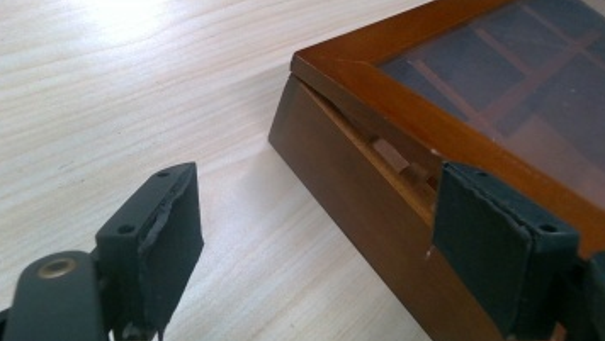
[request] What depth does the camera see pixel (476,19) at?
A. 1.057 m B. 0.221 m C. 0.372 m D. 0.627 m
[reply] B
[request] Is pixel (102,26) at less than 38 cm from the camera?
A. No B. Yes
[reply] B
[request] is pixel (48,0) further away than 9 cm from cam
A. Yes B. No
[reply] A
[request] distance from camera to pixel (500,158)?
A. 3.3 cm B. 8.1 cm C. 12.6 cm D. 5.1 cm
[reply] C
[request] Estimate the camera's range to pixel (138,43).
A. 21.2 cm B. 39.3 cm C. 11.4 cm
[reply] A
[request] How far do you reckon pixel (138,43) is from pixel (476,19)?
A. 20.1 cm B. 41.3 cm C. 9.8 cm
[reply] A
